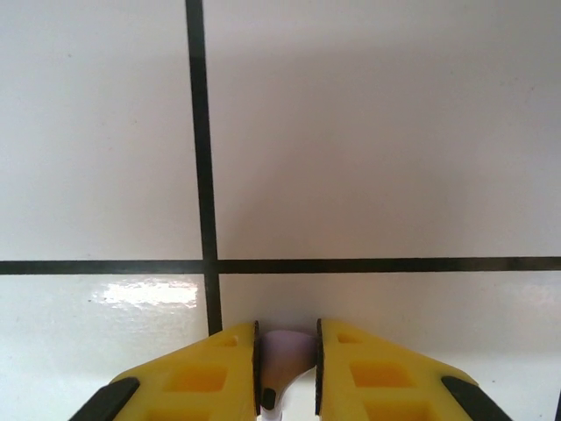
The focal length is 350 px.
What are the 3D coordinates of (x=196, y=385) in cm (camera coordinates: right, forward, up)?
(-1.7, 7.1, -3.6)

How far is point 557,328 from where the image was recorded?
93 mm

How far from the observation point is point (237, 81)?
80mm

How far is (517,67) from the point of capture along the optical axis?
0.256 ft

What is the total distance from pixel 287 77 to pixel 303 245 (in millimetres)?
41

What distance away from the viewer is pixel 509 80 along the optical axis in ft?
0.258

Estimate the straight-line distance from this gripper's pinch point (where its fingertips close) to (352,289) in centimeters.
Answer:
2.2

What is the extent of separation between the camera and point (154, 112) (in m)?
0.082

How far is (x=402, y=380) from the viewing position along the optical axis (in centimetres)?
6.6

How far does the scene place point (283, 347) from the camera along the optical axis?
9.2cm

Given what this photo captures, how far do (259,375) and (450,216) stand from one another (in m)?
0.062

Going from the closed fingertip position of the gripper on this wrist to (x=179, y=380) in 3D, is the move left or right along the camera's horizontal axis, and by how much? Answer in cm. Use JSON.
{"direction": "left", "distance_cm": 2.2}

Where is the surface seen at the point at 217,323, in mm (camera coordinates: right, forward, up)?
(-17, 95, -30)

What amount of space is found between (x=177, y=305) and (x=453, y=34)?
0.310ft

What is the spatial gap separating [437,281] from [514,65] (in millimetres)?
54

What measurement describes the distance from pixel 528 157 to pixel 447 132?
0.021 m

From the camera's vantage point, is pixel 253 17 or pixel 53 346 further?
pixel 53 346

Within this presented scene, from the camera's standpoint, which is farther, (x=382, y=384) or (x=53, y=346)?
(x=53, y=346)

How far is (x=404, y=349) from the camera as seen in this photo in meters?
0.073

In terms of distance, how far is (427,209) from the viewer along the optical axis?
0.086 meters

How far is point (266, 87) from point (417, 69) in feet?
0.114

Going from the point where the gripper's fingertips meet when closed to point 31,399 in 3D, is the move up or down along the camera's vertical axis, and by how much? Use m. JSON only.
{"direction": "down", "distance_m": 0.021}

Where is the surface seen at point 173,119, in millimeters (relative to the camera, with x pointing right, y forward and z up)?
(-25, 82, 22)

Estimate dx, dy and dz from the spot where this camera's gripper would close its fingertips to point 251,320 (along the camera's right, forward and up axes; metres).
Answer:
(-0.010, 0.001, 0.005)
